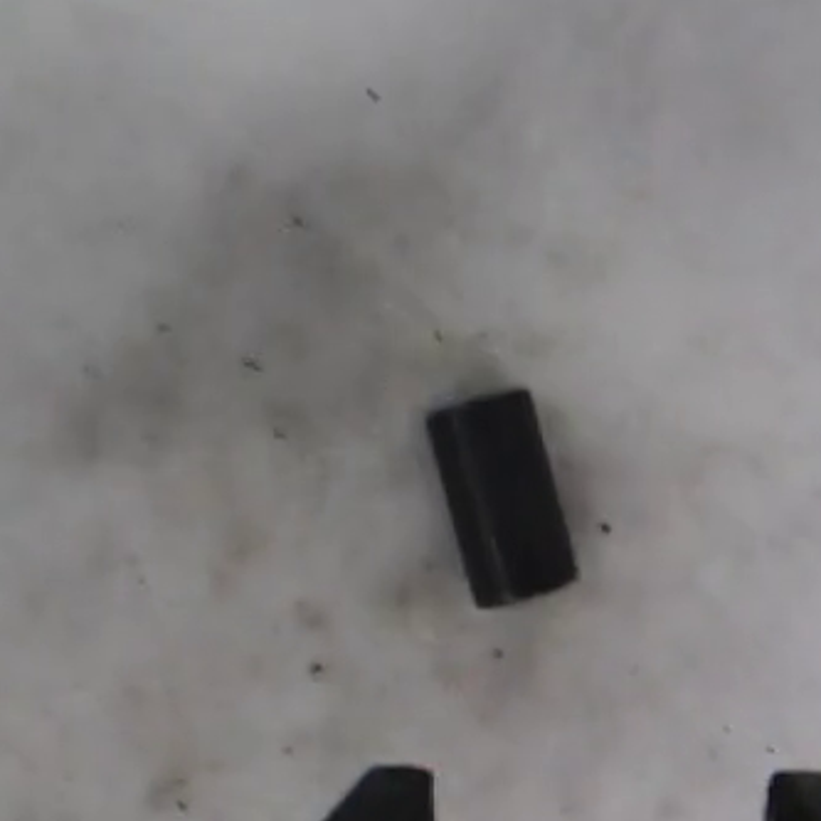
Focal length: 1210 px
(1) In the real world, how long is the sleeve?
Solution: 3.3cm
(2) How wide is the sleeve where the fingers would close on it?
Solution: 1.8cm
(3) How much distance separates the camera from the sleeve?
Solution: 19.7cm
